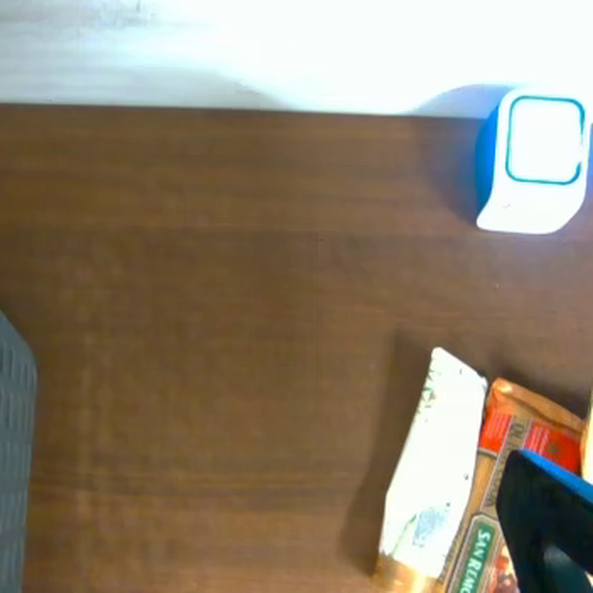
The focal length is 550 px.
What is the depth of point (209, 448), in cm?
51.7
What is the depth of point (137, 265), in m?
0.575
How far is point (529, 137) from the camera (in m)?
0.529
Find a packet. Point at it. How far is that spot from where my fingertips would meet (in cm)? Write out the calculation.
Where the fingertips would meet: pixel (229, 486), depth ≈ 9.5 cm
Packet: pixel (428, 491), depth ≈ 47.0 cm
Forward = object depth − fingertip depth = 47.0 − 9.5 = 37.5 cm
Right of the fingertips ≈ 16.8 cm
Down from the fingertips ≈ 13.8 cm
Total distance = √(forward² + right² + down²) = √(37.5² + 16.8² + 13.8²) = 43.3 cm
